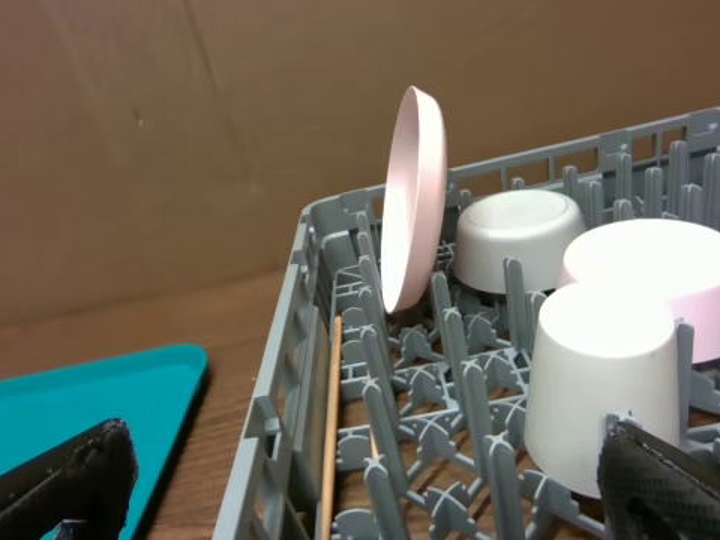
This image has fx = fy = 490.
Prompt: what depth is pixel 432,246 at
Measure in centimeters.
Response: The camera sees pixel 432,246 at a depth of 32.8 cm.

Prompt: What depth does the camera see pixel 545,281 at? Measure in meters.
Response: From the viewpoint of this photo, pixel 545,281 is 0.369 m away.

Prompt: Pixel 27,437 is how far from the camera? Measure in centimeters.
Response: The camera is separated from pixel 27,437 by 44.2 cm.

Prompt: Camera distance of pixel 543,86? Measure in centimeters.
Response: The distance between the lens and pixel 543,86 is 55.2 cm.

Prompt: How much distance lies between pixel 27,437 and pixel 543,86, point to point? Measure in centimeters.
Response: In the real scene, pixel 27,437 and pixel 543,86 are separated by 63.8 cm, point to point.

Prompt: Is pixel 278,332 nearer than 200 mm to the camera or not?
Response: No.

